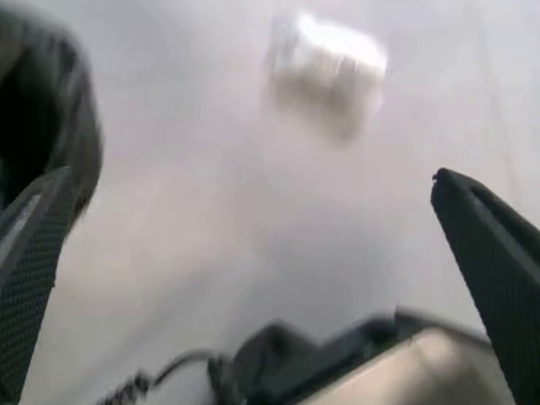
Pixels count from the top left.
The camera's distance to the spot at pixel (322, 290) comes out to 63 cm.
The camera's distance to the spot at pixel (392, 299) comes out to 67 cm.
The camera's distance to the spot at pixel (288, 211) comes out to 62 cm.
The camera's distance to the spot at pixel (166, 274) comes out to 57 cm.
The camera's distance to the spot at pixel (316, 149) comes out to 65 cm.
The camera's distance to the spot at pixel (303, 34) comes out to 66 cm.
